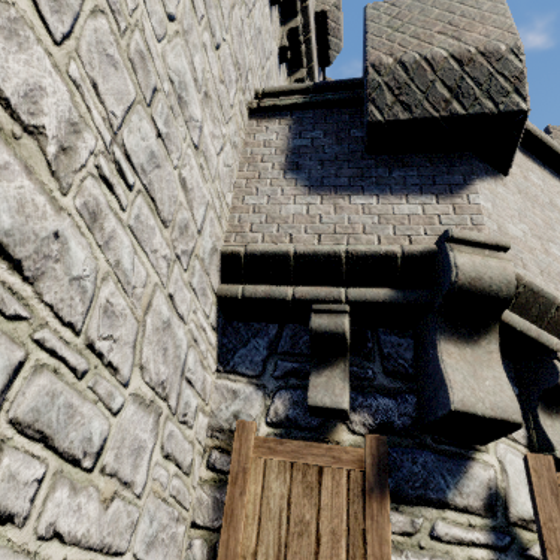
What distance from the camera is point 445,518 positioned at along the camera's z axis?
3719 mm

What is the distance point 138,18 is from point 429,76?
3.05 meters

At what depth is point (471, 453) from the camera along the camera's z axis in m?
4.02

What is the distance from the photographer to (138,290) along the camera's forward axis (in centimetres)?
276

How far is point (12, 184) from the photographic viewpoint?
5.41ft

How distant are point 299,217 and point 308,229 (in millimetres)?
174

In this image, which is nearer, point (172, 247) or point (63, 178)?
point (63, 178)

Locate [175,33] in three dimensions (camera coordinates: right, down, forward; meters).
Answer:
(-0.75, -1.78, 3.22)

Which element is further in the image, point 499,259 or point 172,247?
point 499,259

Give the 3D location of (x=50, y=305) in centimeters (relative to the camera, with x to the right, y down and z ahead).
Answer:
(-98, 11, 192)

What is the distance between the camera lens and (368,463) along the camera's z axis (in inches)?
151

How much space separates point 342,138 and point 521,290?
222 cm

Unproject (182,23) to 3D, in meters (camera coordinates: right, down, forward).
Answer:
(-0.73, -1.94, 3.37)

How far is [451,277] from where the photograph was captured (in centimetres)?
389

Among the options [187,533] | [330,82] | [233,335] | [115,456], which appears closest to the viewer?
[115,456]

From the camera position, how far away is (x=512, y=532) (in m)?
3.84

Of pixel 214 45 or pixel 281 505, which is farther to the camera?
pixel 214 45

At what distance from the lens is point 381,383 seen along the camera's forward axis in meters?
4.23

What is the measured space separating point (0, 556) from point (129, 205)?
5.59 ft

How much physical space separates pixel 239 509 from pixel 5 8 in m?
3.56

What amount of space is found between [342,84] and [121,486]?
15.9 feet

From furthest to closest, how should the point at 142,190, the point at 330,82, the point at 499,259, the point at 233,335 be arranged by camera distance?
the point at 330,82 → the point at 233,335 → the point at 499,259 → the point at 142,190

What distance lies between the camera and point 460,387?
3699 mm
